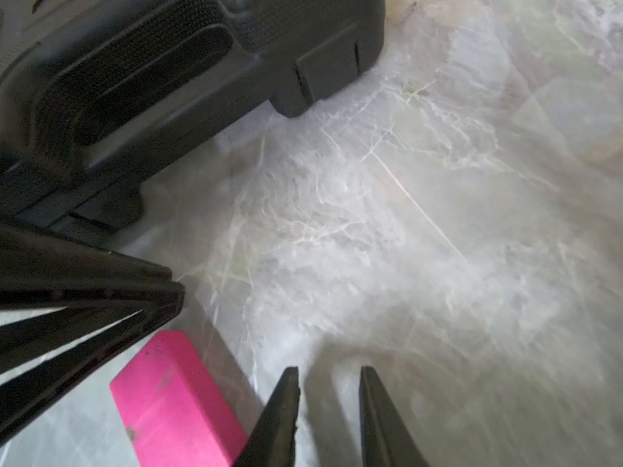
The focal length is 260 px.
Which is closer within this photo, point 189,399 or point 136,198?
point 189,399

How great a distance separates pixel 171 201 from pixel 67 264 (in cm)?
7.4

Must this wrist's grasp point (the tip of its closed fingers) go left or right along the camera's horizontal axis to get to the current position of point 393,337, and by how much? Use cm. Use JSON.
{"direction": "right", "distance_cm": 2.5}

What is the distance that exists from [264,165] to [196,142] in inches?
1.38

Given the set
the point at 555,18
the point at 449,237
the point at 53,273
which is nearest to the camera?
the point at 53,273

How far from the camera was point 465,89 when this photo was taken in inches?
5.12

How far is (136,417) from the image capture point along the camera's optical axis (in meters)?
0.106

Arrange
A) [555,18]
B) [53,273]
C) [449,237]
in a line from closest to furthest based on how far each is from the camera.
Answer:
[53,273] → [449,237] → [555,18]

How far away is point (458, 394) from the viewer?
0.089 m

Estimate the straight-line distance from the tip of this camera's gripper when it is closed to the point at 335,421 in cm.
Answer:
1.5

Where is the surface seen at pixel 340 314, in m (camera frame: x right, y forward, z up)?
(0.012, 0.110, -0.032)

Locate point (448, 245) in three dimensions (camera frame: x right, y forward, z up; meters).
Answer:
(0.058, 0.107, -0.005)

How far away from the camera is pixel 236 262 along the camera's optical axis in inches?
5.22

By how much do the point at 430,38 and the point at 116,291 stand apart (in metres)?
0.196

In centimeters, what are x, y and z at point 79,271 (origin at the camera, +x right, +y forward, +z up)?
(-7.5, 9.1, -1.1)

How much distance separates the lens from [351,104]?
0.147 meters

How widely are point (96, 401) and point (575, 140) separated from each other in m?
0.241

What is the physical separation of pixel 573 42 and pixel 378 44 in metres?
0.097

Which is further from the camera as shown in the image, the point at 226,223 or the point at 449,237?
the point at 226,223

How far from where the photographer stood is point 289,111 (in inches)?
5.67

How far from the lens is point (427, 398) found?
0.298ft

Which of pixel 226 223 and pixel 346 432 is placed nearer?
pixel 346 432

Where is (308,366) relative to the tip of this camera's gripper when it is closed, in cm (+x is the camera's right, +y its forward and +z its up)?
(-0.8, 1.1, 0.0)

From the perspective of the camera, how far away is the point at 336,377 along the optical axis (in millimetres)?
102

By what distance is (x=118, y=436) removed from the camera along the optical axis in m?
0.120

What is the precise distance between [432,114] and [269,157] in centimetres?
8.9

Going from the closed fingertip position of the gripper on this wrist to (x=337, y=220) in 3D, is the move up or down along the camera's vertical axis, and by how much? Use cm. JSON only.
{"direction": "up", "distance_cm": 5.6}
